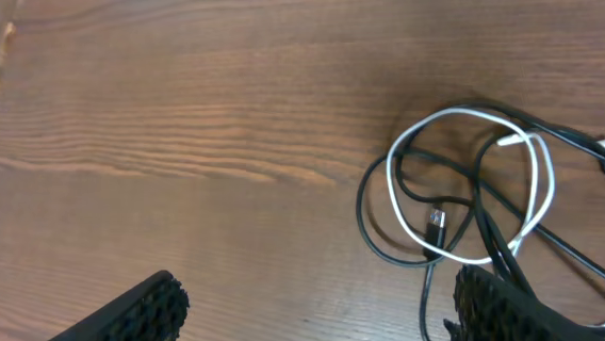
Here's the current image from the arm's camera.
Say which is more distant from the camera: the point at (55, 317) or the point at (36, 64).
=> the point at (36, 64)
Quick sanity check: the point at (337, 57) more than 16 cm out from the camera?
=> yes
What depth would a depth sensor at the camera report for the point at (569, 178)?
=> around 24.9 cm
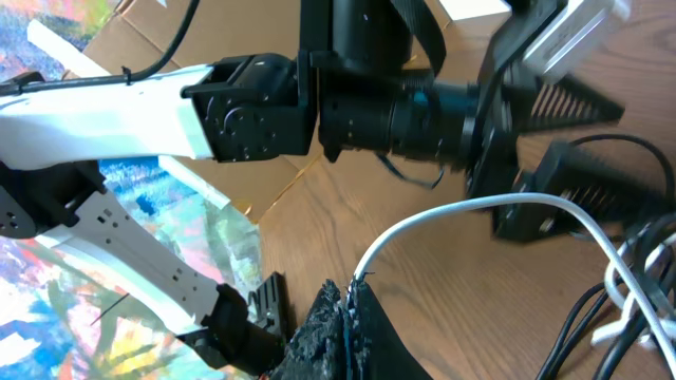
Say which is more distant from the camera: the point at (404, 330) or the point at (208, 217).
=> the point at (208, 217)
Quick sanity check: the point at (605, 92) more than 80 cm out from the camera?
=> no
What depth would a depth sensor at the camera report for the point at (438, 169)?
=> around 55.3 cm
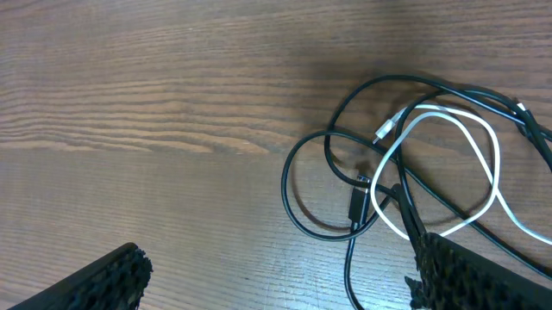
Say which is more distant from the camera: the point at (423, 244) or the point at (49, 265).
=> the point at (49, 265)
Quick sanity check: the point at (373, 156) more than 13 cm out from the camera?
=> yes
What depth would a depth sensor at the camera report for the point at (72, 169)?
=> around 33.4 cm
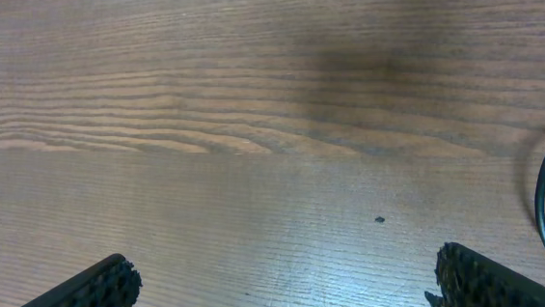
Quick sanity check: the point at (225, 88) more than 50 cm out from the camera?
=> no
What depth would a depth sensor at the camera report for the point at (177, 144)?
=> around 29.5 cm
